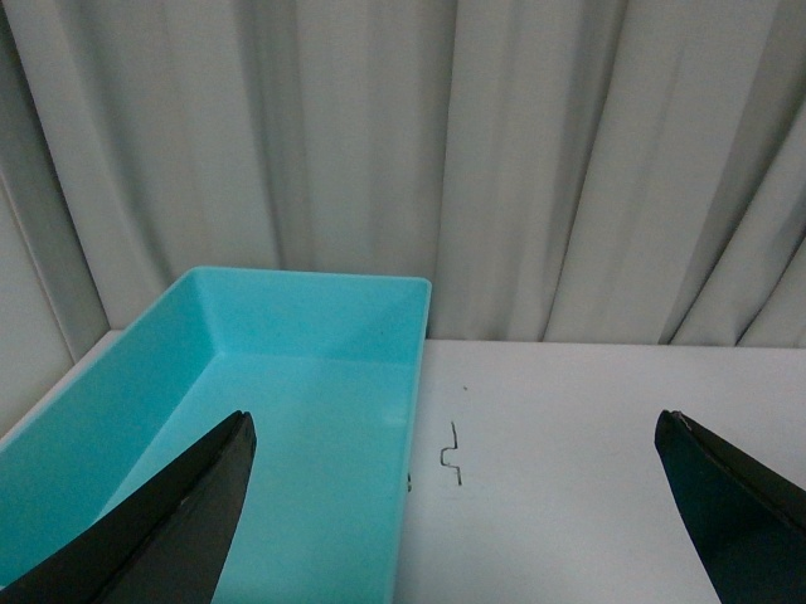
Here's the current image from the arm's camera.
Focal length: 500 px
Input: Camera-to-turquoise plastic bin located at 309,351 range? Reply in plain English.
Output: Its depth is about 534mm.
Input: Measure the sideways offset of the turquoise plastic bin located at 309,351 from the jaws. Reply in plain English.
Output: Maybe 107mm to the left.
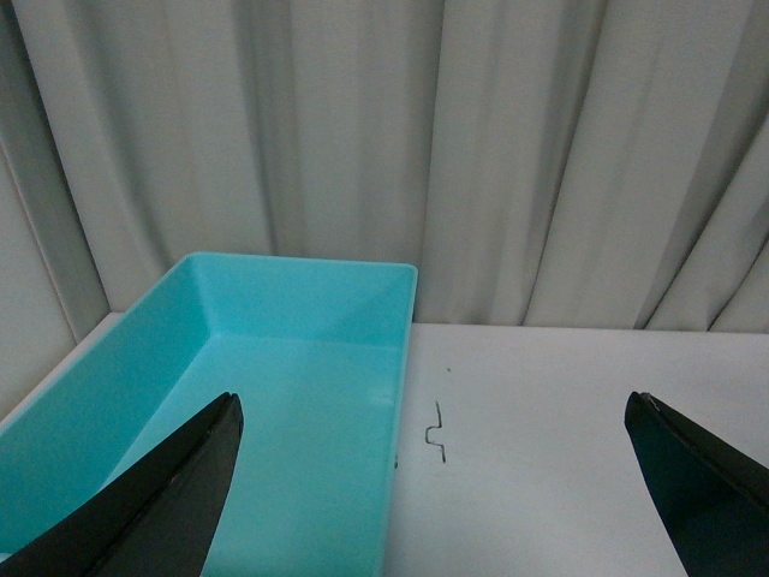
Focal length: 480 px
Input: Camera-to-turquoise plastic bin located at 300,335 range? Reply in plain English.
Output: Its depth is about 535mm.
Input: Measure the sideways offset of the turquoise plastic bin located at 300,335 from the jaws. Reply in plain English.
Output: Maybe 101mm to the left.
